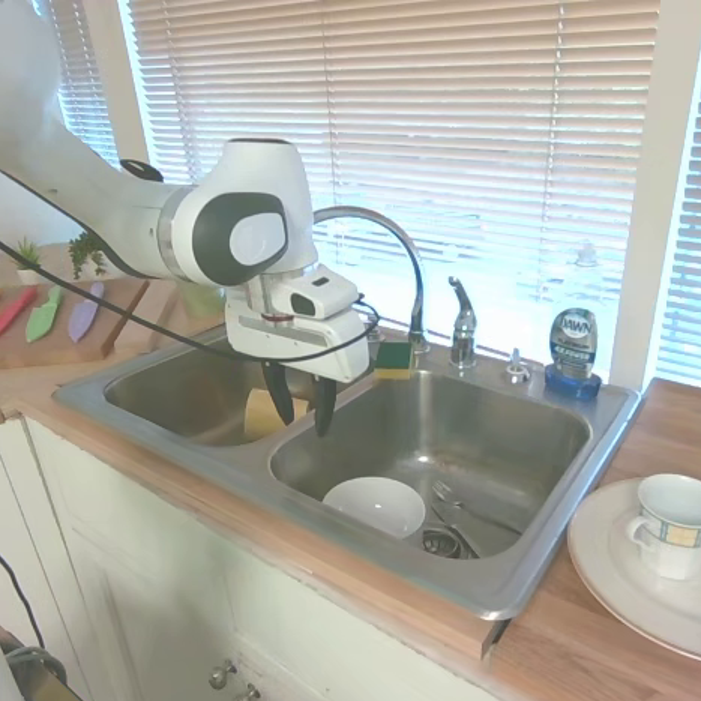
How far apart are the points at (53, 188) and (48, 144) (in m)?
0.038
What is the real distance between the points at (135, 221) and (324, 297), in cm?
19.3
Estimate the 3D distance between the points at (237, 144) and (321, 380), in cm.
26.6
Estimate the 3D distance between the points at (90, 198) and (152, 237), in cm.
6.2
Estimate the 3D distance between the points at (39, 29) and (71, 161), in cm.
15.9
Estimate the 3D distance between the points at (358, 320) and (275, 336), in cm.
11.0
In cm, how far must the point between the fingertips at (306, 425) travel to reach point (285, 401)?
4.2
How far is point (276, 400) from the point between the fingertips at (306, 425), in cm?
5.0
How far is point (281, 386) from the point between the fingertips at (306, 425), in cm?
6.0
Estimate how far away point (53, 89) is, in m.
0.379
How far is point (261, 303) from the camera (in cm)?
63.9
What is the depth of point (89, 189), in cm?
52.9
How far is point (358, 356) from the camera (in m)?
0.648
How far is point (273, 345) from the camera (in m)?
0.698
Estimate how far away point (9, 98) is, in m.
0.356
